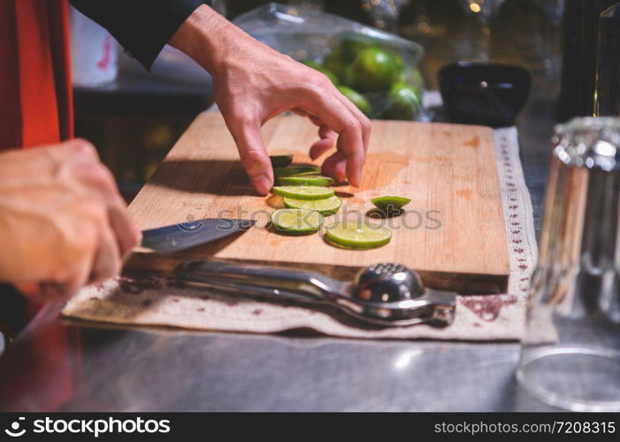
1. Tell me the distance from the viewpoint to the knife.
Approx. 888mm
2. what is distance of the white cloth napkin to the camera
Approx. 813mm
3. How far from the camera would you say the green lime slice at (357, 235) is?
Approx. 896mm
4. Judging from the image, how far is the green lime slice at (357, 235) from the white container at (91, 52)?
Approx. 680mm
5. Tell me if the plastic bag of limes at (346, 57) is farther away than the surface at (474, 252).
Yes
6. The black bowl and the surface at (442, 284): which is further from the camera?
The black bowl
